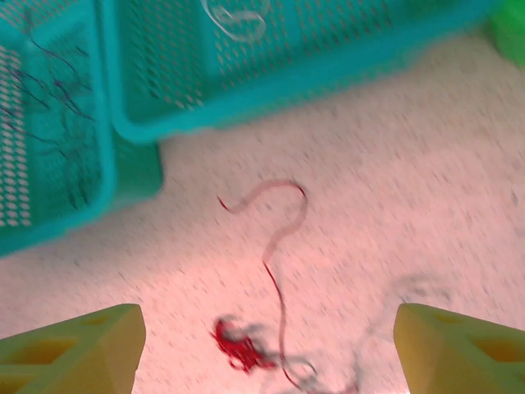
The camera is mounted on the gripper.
Q1. how do i move the hand so it points straight at the teal basket located at x=183, y=77, left/right and up/down
(in mm) Answer in JSON. Count right and down as positive.
A1. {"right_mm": -80, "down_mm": -42}

Q2. Estimate the camera's range to the teal basket located at x=183, y=77. (in mm) Answer in JSON.
A2. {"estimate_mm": 309}

